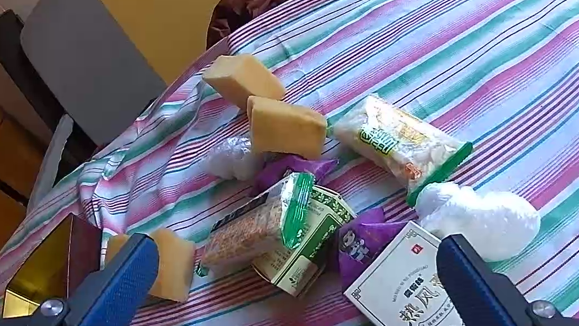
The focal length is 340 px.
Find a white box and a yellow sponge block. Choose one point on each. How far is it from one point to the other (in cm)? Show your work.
White box: pixel (400, 293), depth ≈ 14.0 cm
Yellow sponge block: pixel (281, 126), depth ≈ 25.7 cm
Gap in the image plane ≈ 10.0 cm
Depth gap = 25.7 − 14.0 = 11.7 cm
Distance = √(gap in the image plane² + depth gap²) = √(10.0² + 11.7²) = 15.4 cm
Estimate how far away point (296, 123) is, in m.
0.259
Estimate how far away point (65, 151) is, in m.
0.940
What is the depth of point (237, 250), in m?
0.213
